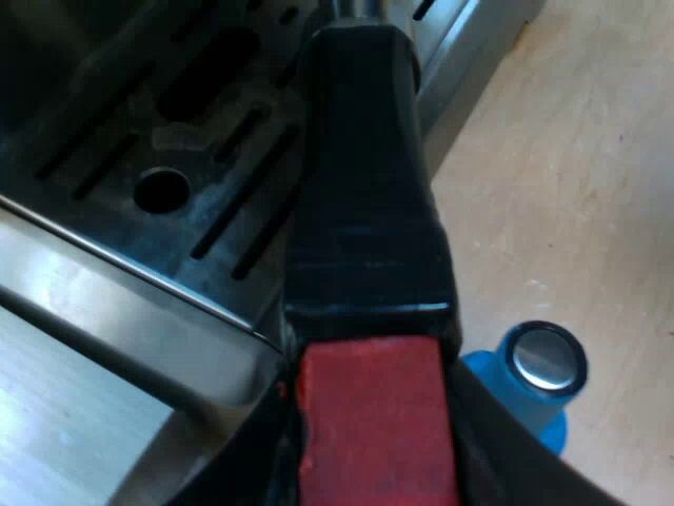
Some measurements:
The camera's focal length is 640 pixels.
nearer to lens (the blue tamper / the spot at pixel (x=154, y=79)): the blue tamper
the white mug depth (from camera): white mug not visible
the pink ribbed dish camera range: not in view
